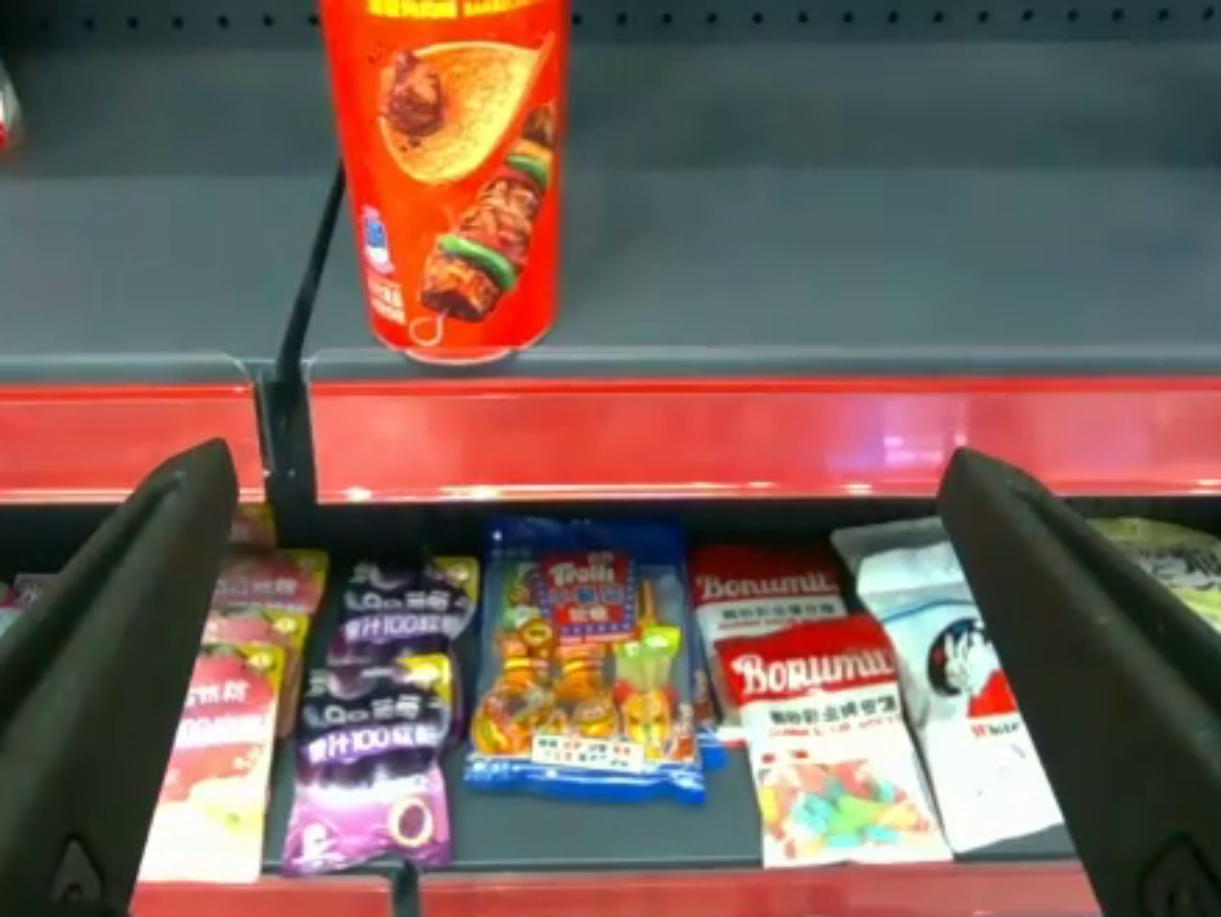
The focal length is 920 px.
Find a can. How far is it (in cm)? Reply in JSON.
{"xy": [444, 65], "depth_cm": 23.1}
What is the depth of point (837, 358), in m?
0.29
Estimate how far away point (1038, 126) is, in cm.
42.4
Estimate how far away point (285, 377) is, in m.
0.30
